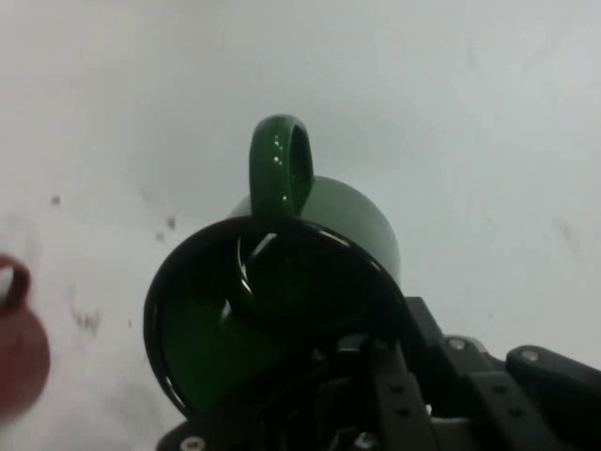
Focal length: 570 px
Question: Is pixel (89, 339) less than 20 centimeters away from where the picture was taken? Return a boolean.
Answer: False

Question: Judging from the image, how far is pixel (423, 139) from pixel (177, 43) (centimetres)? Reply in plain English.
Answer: approx 17.8 centimeters

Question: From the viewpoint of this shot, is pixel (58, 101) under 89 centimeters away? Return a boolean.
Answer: True

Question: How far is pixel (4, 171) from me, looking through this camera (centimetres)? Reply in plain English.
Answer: The depth is 40.1 centimeters.

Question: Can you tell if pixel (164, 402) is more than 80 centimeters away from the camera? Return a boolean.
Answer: False

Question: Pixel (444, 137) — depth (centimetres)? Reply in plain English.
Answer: 36.3 centimeters from the camera.

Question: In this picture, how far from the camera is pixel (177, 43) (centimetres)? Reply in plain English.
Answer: I'd say 39.1 centimeters.

